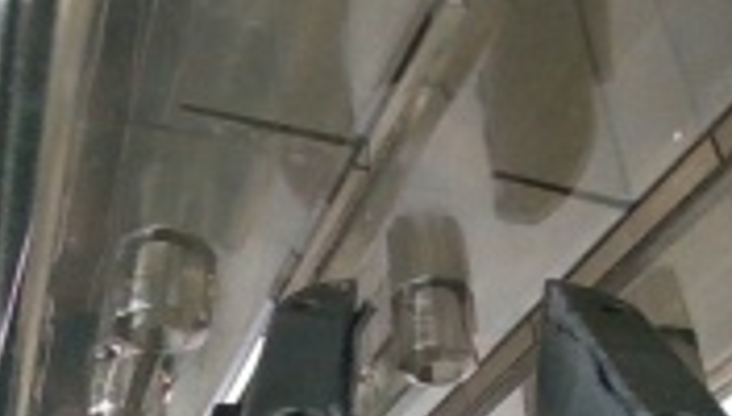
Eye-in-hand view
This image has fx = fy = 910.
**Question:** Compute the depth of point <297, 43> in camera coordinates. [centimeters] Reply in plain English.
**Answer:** Along the camera's viewing axis, point <297, 43> is 8 cm out.

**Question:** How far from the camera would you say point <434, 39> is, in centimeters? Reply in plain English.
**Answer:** The camera sees point <434, 39> at a depth of 8 cm.

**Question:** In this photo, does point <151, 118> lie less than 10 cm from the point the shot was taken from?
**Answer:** yes

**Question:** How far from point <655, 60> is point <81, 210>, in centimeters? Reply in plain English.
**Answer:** Point <655, 60> lies at a distance from point <81, 210> of about 5 cm.

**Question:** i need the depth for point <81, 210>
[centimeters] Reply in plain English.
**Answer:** The estimated depth of point <81, 210> from the camera is 8 cm.

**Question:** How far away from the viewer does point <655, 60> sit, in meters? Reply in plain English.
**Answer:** In camera coordinates, point <655, 60> has a depth of 0.09 m.

